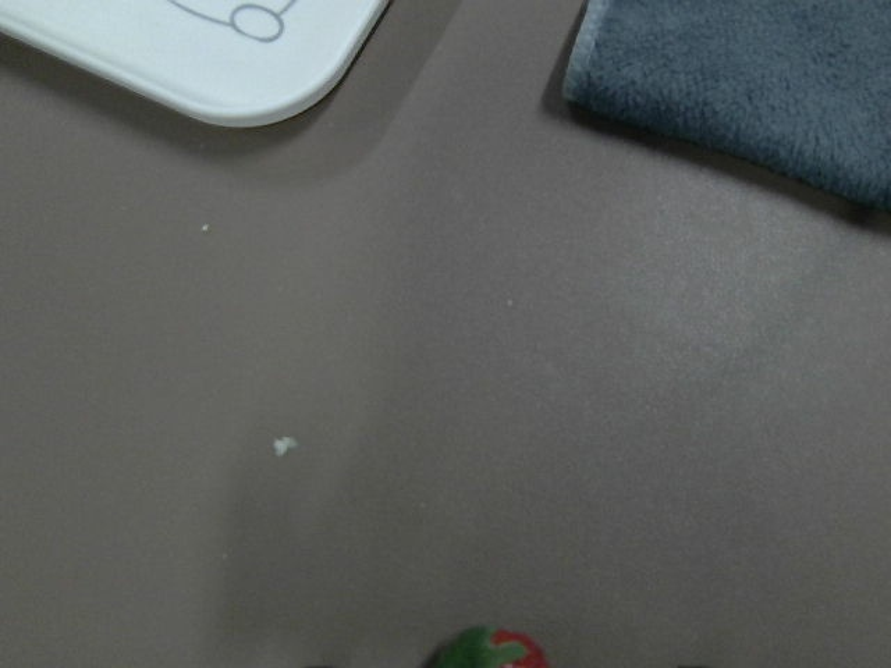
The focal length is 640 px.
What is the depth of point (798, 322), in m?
0.18
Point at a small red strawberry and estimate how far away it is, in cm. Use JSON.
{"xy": [487, 649], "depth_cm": 15.0}
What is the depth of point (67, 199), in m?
0.20
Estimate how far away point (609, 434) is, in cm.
17.2
